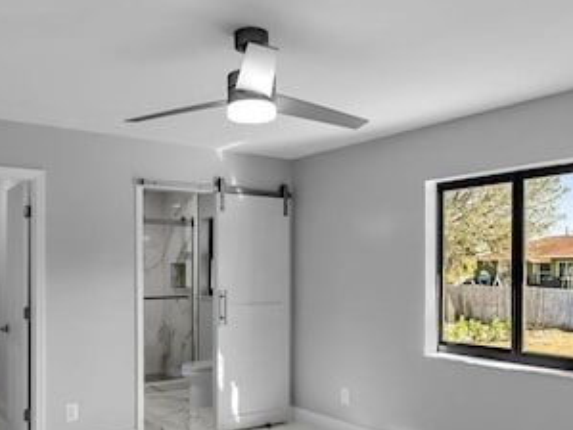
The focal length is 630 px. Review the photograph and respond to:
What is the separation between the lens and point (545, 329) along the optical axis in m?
4.00

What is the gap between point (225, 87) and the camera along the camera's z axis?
3.65m

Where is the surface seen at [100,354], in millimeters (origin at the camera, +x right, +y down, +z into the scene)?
(-1396, 1044, 4602)

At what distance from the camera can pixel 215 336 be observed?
5.21 m

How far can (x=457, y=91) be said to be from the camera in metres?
3.76

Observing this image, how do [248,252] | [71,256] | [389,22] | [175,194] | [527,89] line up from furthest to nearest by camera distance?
[175,194] → [248,252] → [71,256] → [527,89] → [389,22]

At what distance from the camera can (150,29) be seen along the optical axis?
2.78 meters

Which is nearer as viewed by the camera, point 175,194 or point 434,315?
point 434,315

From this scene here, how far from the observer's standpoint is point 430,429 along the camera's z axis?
4.44 meters

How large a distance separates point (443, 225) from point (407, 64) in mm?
1750

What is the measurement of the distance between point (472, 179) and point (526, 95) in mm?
771

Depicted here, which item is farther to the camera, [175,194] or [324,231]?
[175,194]

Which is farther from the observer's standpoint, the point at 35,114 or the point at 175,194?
the point at 175,194

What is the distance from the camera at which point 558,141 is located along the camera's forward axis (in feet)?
12.7

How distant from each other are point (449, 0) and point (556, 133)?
5.42ft

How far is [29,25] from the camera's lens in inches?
107

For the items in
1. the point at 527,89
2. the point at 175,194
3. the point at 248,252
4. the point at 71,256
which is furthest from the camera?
the point at 175,194

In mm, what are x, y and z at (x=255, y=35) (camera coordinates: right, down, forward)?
(-136, -756, 2755)

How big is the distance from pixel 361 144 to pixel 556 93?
1667 mm

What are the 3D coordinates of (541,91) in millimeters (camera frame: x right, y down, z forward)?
(1457, -699, 3787)

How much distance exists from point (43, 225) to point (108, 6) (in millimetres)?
2297

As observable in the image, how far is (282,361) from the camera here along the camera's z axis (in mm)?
5593

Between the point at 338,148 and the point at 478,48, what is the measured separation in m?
2.34
